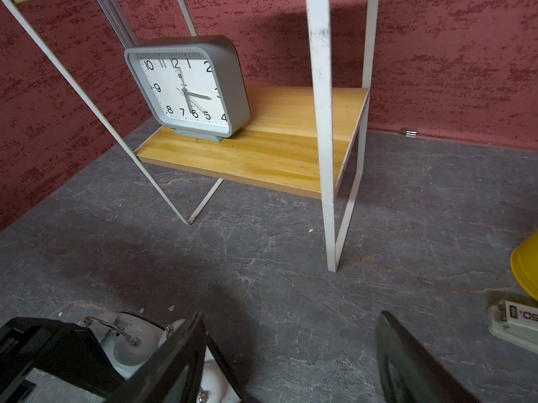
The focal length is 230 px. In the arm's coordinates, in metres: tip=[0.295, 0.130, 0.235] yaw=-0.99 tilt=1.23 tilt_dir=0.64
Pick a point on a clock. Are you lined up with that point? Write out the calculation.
Clock: pixel (186, 72)
Going straight down, the gripper lands at: (320, 391)
Offset right in the picture ≈ -0.118 m
Offset up in the picture ≈ 0.253 m
Picture right, in the arm's axes = (cos(yaw), sin(yaw)) = (cos(-0.99), sin(-0.99)) = (0.549, -0.836)
Picture up, in the arm's axes = (-sin(yaw), cos(yaw)) = (0.836, 0.549)
Move = offset right × picture right + offset up × picture up = -0.118 × (0.549, -0.836) + 0.253 × (0.836, 0.549) = (0.147, 0.238) m
Target = tip + move = (0.295, 0.130) + (0.147, 0.238) = (0.442, 0.368) m
Length of the move = √(0.147² + 0.238²) = 0.280 m
Lined up (within 0.02 m)? 0.280 ≥ 0.02, so no
